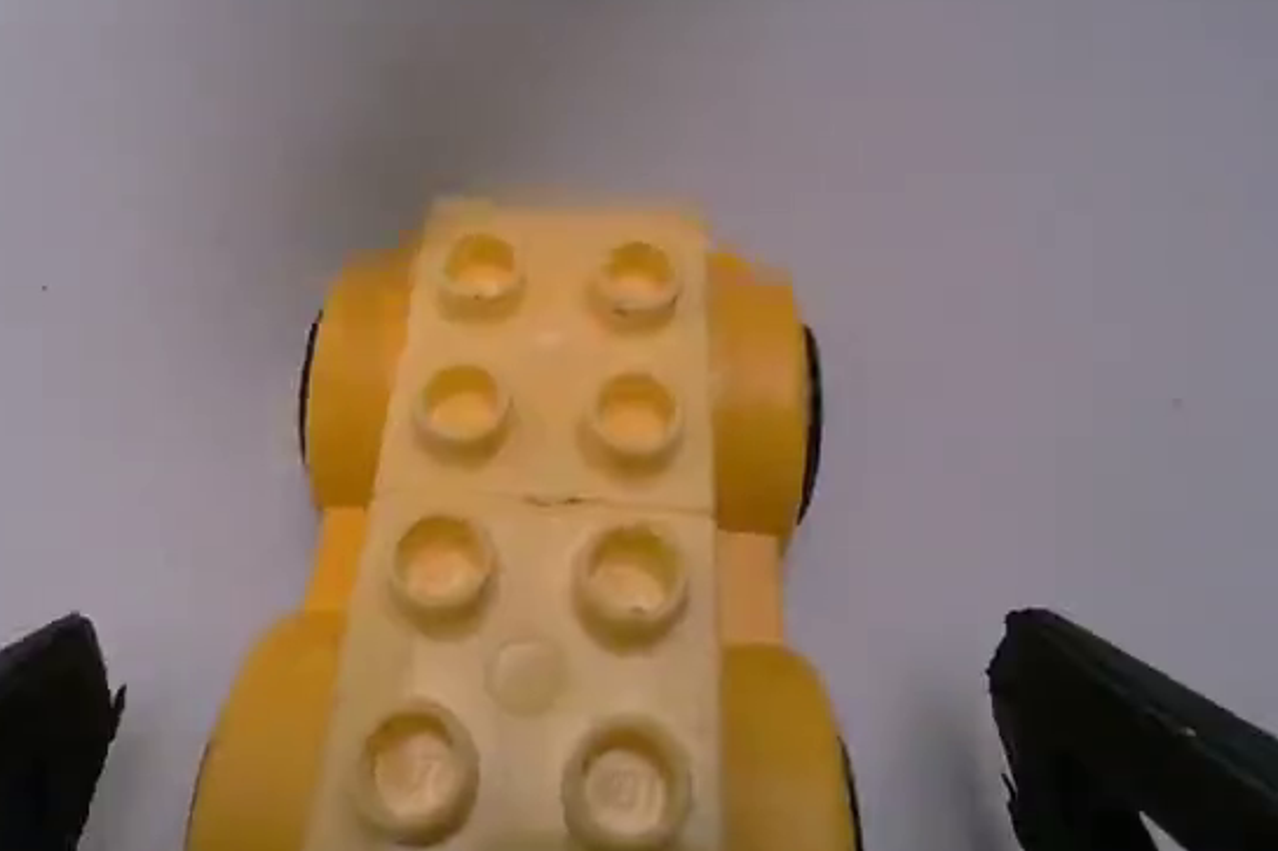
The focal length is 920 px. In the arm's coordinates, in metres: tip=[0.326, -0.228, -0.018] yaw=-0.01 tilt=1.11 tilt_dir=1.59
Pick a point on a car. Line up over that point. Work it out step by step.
Car: at (526, 582)
Where the gripper would land: (554, 664)
Offset right in the picture ≈ -0.001 m
Offset up in the picture ≈ 0.001 m
Picture right, in the arm's axes = (cos(yaw), sin(yaw)) = (cos(-0.01), sin(-0.01)) = (1.000, -0.010)
Picture up, in the arm's axes = (-sin(yaw), cos(yaw)) = (0.010, 1.000)
Move = offset right × picture right + offset up × picture up = -0.001 × (1.000, -0.010) + 0.001 × (0.010, 1.000) = (-0.001, 0.001) m
Goal = tip + move = (0.326, -0.228) + (-0.001, 0.001) = (0.325, -0.227) m
Length of the move = √((-0.001)² + 0.001²) = 0.001 m
Lined up to begin with (within 0.02 m)? 0.001 < 0.02, so yes
